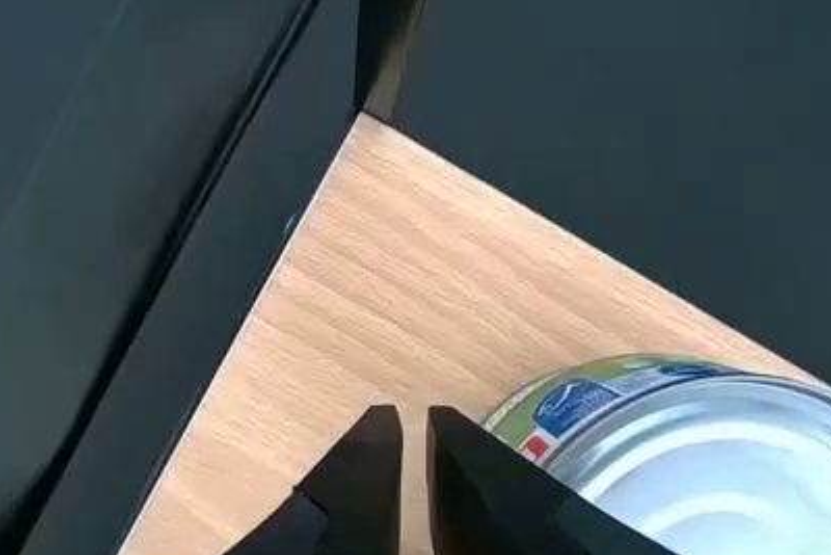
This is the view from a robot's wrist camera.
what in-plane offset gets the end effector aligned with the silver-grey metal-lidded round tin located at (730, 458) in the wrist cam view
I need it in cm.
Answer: right: 5.6 centimetres and down: 0.6 centimetres
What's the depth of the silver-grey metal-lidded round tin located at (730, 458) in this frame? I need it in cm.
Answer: 11.6 centimetres
